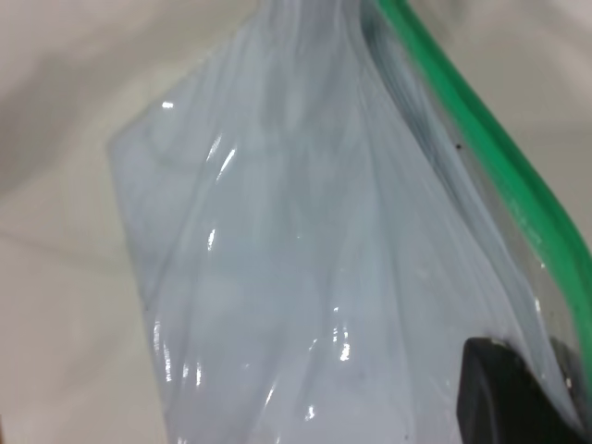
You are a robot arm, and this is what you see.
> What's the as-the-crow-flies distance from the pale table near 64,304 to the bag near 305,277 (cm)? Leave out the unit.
17.4
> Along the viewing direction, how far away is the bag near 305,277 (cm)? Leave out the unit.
27.1
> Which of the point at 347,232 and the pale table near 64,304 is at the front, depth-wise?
point at 347,232
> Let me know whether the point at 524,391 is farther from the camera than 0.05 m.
Yes
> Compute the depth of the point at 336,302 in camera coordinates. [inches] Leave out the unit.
10.2
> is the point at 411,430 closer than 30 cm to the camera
Yes
